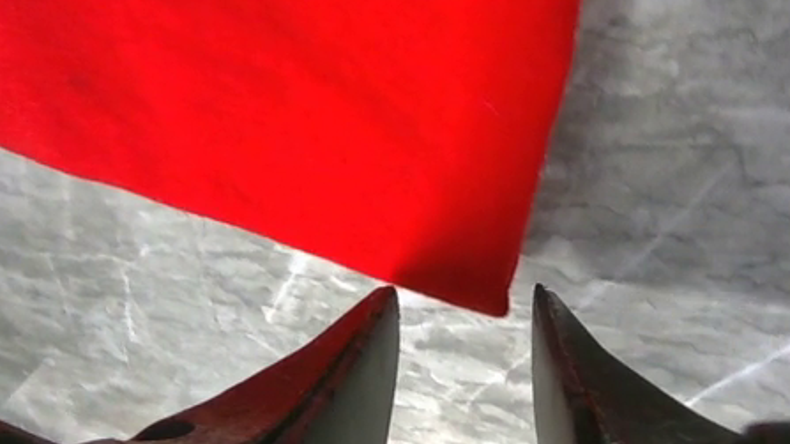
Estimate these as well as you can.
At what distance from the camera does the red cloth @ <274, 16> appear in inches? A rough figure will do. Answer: The camera is 5 in from the red cloth @ <274, 16>.
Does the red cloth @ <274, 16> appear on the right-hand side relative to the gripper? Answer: no
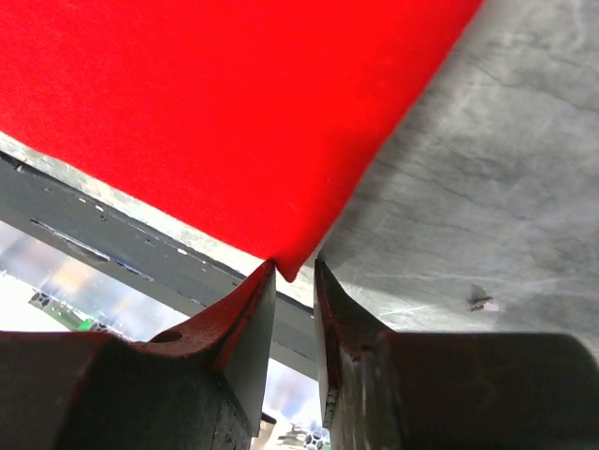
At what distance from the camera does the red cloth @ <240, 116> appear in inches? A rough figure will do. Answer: The camera is 4 in from the red cloth @ <240, 116>.
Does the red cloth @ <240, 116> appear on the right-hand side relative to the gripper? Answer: no
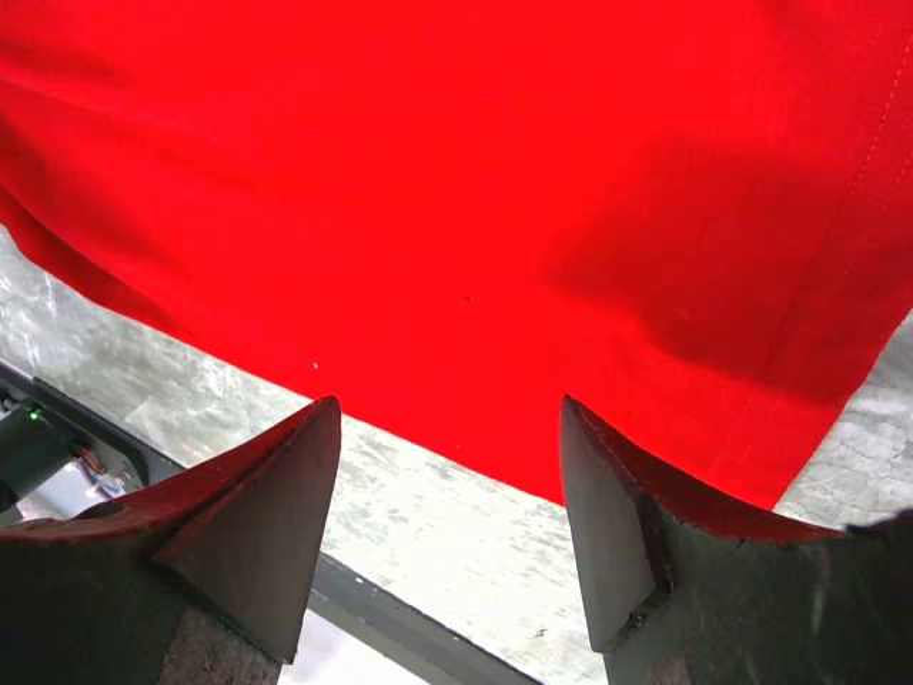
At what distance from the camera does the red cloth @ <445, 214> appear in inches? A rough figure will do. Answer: The camera is 7 in from the red cloth @ <445, 214>.
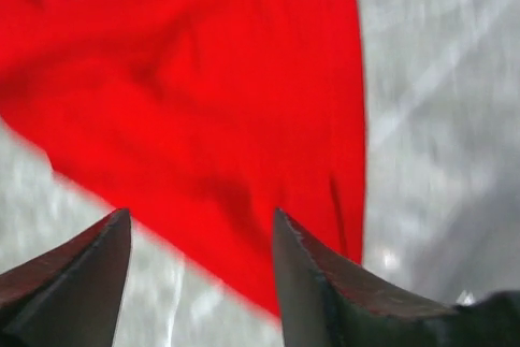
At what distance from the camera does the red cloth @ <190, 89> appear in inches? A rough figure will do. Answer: The camera is 13 in from the red cloth @ <190, 89>.
